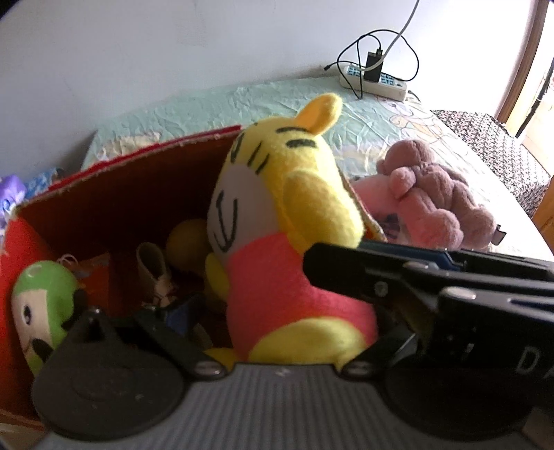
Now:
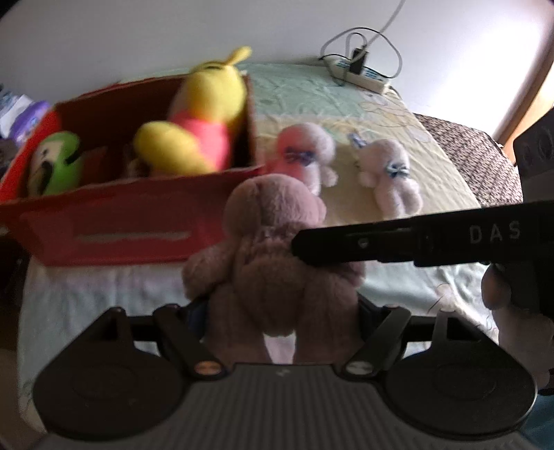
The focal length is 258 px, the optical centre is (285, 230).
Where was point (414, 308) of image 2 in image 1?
hidden
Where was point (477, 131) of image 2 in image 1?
[481, 114]
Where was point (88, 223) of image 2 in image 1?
hidden
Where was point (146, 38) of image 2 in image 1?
[119, 74]
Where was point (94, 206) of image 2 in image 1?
hidden
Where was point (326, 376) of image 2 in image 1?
on the gripper
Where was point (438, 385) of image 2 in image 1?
on the gripper
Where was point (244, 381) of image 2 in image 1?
on the gripper
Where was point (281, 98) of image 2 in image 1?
hidden
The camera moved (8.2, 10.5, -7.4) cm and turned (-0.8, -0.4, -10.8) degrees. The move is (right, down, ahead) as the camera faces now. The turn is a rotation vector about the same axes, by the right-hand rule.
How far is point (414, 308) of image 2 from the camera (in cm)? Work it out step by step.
Same point in image 1: hidden, so can't triangulate
Estimated depth ≈ 26.6 cm
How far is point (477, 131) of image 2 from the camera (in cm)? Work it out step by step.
Same point in image 1: (481, 114)
Lens distortion: too large to triangulate
Estimated depth ≈ 90.9 cm
